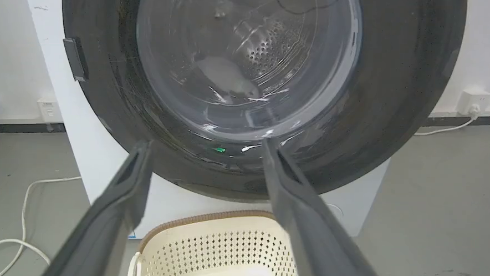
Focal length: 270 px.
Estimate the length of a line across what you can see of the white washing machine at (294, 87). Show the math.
Real size ≈ 56.8 cm
Opposite edges: (53, 87), (443, 87)
Size in pixels = 443 − 53 = 390 px
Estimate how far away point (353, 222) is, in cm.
61.3
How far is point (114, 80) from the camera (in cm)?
41.7
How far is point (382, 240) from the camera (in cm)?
66.4
